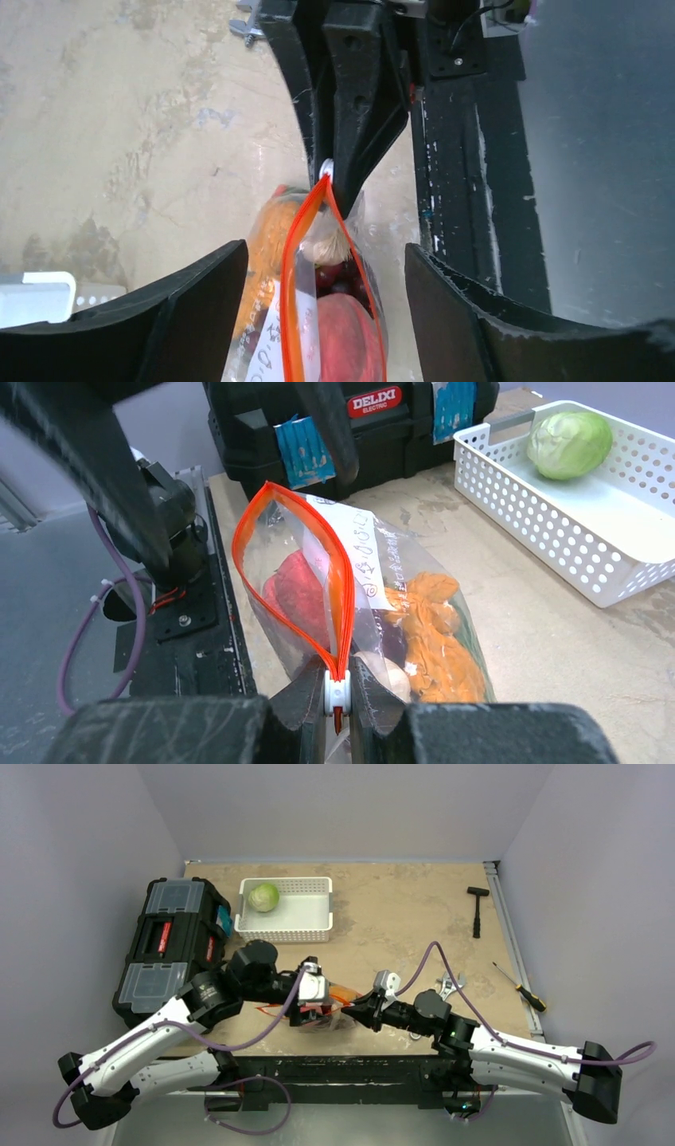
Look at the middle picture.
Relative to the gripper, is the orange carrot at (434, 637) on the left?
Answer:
No.
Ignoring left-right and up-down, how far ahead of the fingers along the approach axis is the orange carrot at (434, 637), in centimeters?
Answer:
Approximately 5.1 cm.
